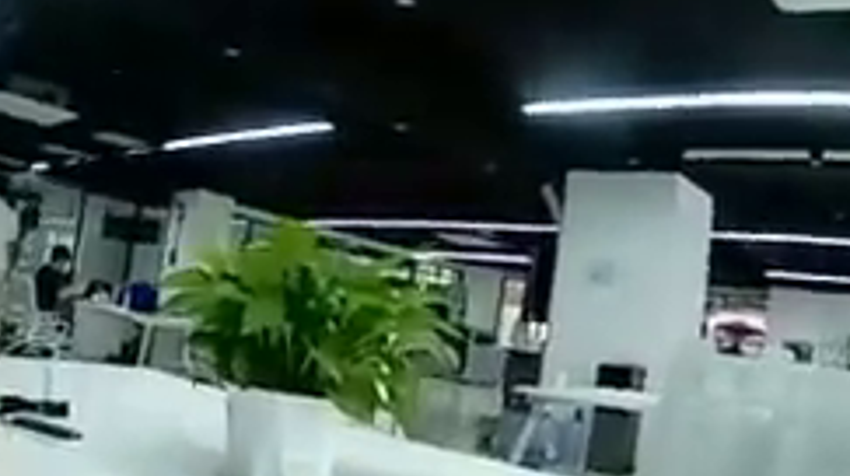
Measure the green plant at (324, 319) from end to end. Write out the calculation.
Real size ~ 37.1 cm
Edge pixels: (170, 278), (451, 353)
Size in the image = sqrt((451 - 170)**2 + (353 - 278)**2) = 291 px
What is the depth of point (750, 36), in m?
3.269
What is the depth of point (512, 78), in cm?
420.5
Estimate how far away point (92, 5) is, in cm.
362.1
